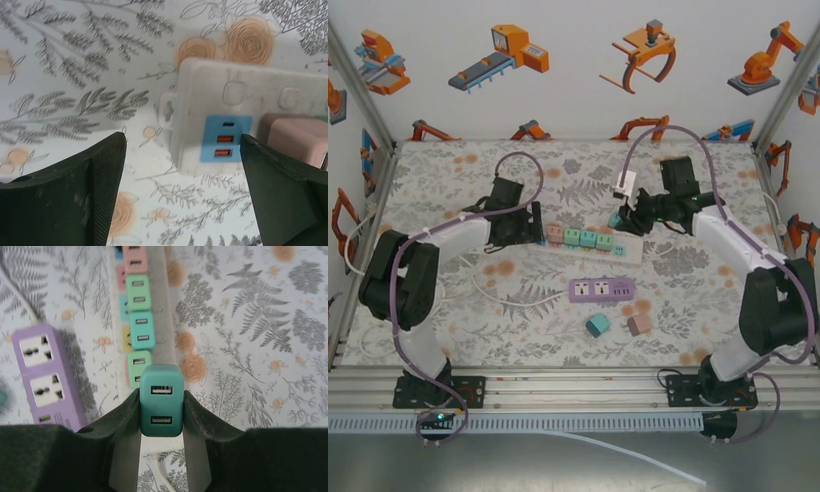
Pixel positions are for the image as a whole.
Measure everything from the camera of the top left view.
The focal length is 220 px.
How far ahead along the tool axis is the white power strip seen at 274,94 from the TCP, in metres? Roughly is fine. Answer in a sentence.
In the pointing direction, the distance still to close between the jaws and the white power strip seen at 274,94 is 0.02 m.
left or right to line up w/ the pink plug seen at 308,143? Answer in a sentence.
The pink plug seen at 308,143 lies to the gripper's right.
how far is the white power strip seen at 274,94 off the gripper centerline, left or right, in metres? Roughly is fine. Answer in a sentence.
The side offset from the fingertips to the white power strip seen at 274,94 works out to 0.06 m right.
